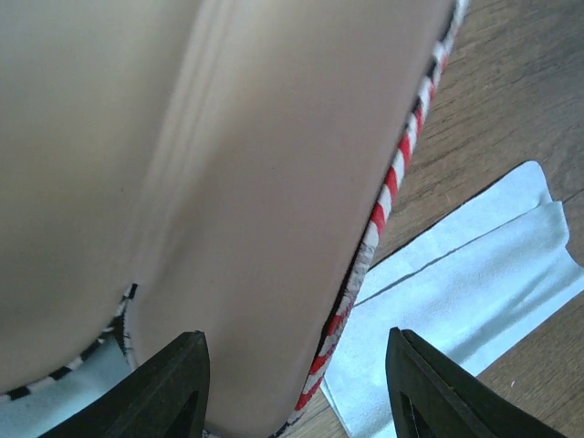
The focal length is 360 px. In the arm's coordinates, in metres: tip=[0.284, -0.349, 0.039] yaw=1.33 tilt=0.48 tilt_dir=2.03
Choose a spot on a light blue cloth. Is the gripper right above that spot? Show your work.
Light blue cloth: pixel (484, 277)
Spot straight below the gripper: (265, 312)
Gap right in the picture: about 0.099 m
Gap up in the picture: about 0.001 m
Picture right, in the arm's axes = (cos(yaw), sin(yaw)) = (cos(1.33), sin(1.33)) = (0.238, 0.971)
Picture up, in the arm's axes = (-sin(yaw), cos(yaw)) = (-0.971, 0.238)
Move = gap right * picture right + gap up * picture up = 0.099 * (0.238, 0.971) + 0.001 * (-0.971, 0.238) = (0.023, 0.096) m
New position = tip + move = (0.284, -0.349) + (0.023, 0.096) = (0.307, -0.253) m
Distance to move = sqrt(0.023^2 + 0.096^2) = 0.099 m
Lined up (within 0.02 m)? 0.099 >= 0.02, so no
